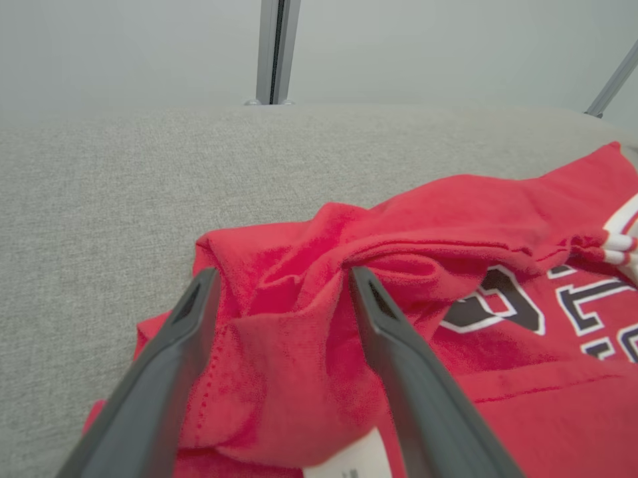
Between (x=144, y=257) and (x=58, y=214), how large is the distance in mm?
62

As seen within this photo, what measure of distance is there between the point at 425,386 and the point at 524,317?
0.127m

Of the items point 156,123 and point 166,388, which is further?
point 156,123

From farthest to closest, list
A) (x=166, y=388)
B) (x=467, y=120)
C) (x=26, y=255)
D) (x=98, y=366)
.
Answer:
1. (x=467, y=120)
2. (x=26, y=255)
3. (x=98, y=366)
4. (x=166, y=388)

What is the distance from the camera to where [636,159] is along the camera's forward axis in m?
0.408

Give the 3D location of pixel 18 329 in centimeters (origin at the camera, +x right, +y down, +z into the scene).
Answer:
(-12.3, 3.7, 11.9)

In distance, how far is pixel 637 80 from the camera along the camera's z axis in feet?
3.283

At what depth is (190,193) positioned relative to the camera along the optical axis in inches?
7.80

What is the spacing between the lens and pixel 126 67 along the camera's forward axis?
0.531 meters

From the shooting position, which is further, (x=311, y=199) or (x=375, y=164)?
(x=375, y=164)

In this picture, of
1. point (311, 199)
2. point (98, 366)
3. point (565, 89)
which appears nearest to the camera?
point (98, 366)

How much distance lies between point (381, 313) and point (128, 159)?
0.698 ft

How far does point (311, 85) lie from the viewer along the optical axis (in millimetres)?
682

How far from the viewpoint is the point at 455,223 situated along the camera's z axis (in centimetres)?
16.5

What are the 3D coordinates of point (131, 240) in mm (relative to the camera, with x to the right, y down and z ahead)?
(-98, 1, 163)

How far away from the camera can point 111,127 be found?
0.836 feet

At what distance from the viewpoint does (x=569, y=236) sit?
0.647 feet

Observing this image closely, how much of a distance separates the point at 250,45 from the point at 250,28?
0.026 metres

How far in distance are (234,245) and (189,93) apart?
0.573 metres

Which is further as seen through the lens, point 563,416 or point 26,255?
point 26,255

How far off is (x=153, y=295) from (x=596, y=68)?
1.257 meters

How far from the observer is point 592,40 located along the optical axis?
0.855 metres

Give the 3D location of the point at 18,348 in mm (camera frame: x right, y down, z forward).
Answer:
(-118, 43, 114)
